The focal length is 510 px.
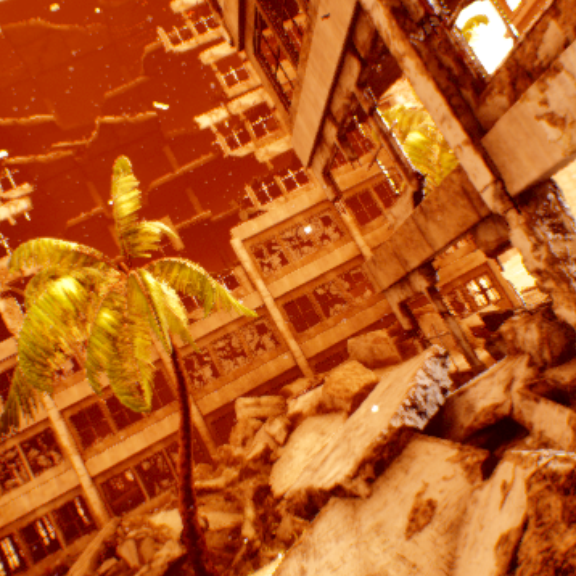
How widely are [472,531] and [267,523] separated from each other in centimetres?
995

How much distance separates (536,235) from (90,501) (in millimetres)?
20299

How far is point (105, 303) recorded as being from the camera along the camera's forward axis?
10.5 meters

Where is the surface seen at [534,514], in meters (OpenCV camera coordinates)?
(1.47, 1.35, 3.06)

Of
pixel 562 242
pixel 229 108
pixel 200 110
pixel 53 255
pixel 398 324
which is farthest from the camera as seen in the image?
pixel 200 110

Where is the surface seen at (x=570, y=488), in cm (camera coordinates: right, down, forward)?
(162, 116, 298)

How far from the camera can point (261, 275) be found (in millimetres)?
22984

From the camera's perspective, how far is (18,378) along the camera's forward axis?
10.6m

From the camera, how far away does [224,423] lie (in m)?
28.7

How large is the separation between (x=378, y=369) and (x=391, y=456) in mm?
11024

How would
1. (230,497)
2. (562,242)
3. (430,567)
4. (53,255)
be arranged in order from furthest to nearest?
(230,497)
(53,255)
(562,242)
(430,567)

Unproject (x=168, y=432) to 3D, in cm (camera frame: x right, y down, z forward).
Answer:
(-499, 600, 2108)

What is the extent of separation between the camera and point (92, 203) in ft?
109

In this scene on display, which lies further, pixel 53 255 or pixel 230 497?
pixel 230 497

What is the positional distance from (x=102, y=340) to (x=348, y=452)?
5.54 m

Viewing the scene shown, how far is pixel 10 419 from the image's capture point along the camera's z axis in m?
10.5

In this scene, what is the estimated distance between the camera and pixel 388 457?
6.72 meters

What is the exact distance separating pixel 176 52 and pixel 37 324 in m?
19.9

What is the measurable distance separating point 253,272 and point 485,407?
55.1 ft

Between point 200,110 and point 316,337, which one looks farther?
point 200,110

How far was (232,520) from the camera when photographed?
13.8 meters

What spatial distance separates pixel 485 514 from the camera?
4419 mm
